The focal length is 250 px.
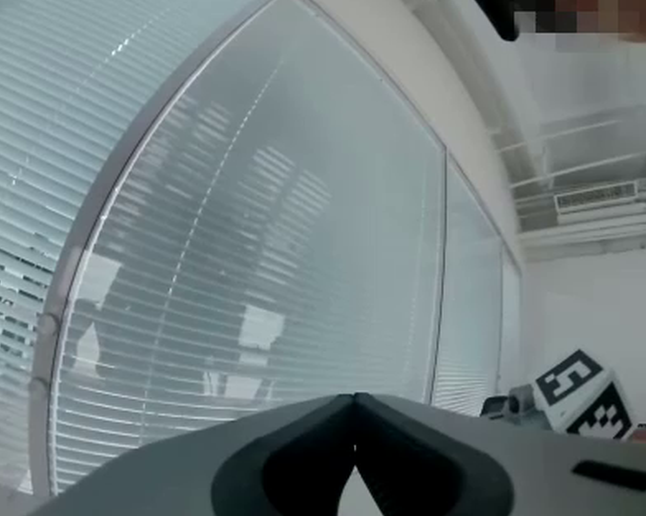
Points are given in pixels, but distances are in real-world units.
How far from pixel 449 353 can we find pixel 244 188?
102.5 cm

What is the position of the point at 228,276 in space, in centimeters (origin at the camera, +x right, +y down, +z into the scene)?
(-19.2, 3.5, 49.4)

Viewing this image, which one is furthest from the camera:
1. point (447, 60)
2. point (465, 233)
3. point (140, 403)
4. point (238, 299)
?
point (447, 60)

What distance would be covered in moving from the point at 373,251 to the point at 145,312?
616 mm

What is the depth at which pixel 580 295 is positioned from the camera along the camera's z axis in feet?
6.563

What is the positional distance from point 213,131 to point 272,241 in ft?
0.927

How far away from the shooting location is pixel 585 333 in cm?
179.5

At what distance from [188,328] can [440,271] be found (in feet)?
3.220

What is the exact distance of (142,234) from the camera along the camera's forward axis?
40.6 cm

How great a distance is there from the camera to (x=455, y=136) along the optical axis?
4.789ft

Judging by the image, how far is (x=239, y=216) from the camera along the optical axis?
529mm

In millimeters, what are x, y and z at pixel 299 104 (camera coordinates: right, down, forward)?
(-77, -447, 678)

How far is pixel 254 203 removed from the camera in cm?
55.6

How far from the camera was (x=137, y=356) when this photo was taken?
0.363 meters

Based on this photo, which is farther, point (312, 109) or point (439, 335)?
point (439, 335)

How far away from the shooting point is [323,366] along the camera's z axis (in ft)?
1.945

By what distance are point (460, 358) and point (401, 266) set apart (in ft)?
2.089

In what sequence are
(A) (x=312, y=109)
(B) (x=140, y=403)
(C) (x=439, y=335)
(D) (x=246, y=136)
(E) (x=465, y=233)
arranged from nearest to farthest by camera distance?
(B) (x=140, y=403) → (D) (x=246, y=136) → (A) (x=312, y=109) → (C) (x=439, y=335) → (E) (x=465, y=233)

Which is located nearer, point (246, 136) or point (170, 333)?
point (170, 333)

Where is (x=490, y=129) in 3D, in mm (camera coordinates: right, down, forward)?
(1762, -1453, 2207)

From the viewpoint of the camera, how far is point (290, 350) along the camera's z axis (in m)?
0.548

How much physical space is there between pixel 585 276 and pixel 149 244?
3.836 meters

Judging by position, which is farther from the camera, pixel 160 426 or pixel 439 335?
pixel 439 335
